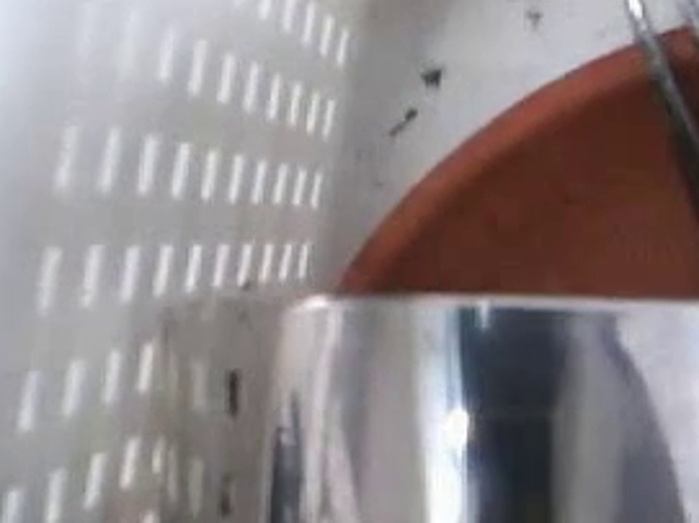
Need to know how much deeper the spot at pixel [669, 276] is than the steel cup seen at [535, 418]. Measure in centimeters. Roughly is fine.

6 centimetres

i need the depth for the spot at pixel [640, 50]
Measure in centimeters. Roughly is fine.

15 centimetres

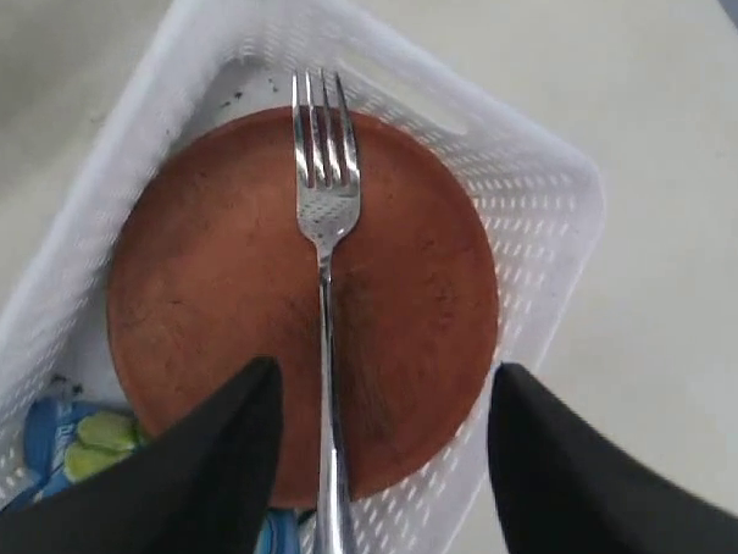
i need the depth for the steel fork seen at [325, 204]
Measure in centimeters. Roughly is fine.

23 centimetres

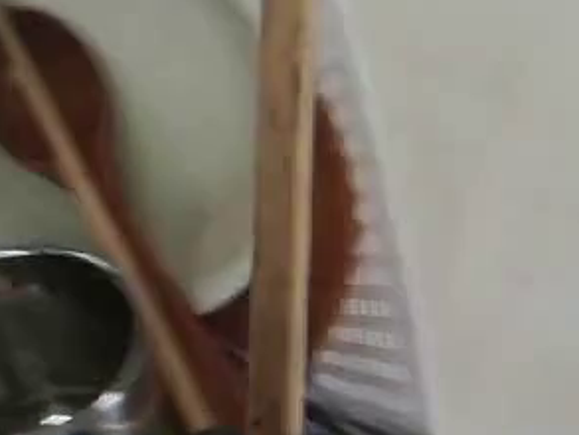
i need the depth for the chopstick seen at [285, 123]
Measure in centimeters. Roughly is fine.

11 centimetres

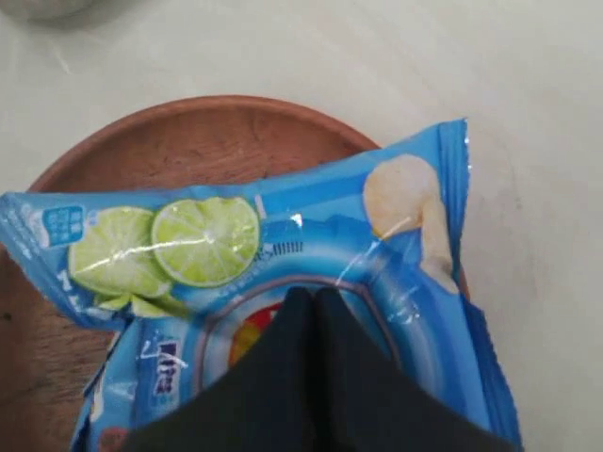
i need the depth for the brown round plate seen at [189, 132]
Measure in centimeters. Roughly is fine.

15 centimetres

